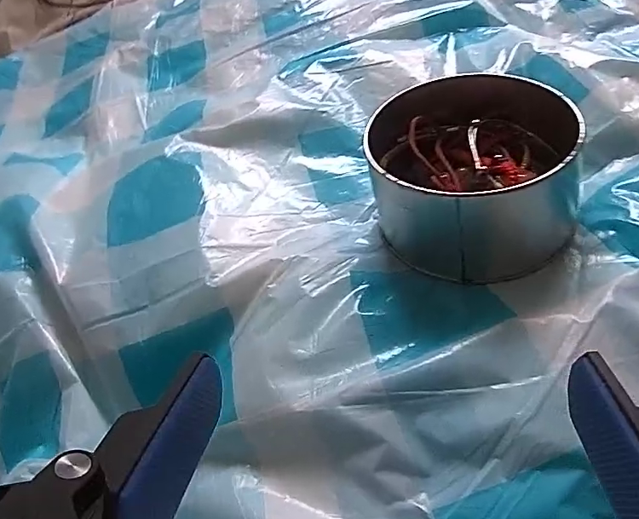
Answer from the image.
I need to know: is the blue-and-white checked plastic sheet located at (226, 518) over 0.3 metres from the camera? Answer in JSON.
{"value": false}

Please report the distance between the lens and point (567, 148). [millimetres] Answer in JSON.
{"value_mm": 214}

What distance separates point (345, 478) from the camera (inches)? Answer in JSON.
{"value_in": 6.8}

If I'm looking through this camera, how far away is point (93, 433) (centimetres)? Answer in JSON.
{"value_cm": 21.3}

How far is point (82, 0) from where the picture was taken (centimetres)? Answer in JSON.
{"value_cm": 61.1}

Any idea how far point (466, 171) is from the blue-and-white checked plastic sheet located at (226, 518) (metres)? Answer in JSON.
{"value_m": 0.178}

